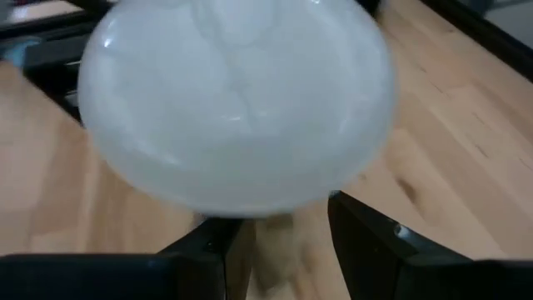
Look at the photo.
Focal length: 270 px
Operator: To point my fingers straight at the white globe, up or down in my image?
Robot: Up
Operator: Looking at this frame, should the TCP go left to align with the white globe?
Robot: Yep
